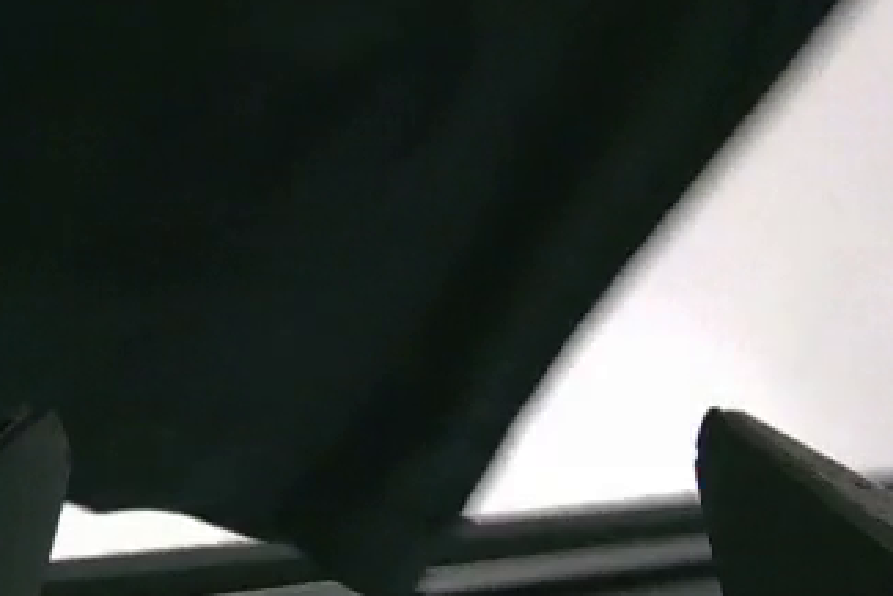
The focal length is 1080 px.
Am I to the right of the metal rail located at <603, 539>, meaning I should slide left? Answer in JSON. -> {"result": false}
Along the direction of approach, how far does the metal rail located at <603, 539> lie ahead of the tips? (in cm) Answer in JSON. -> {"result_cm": 7.7}
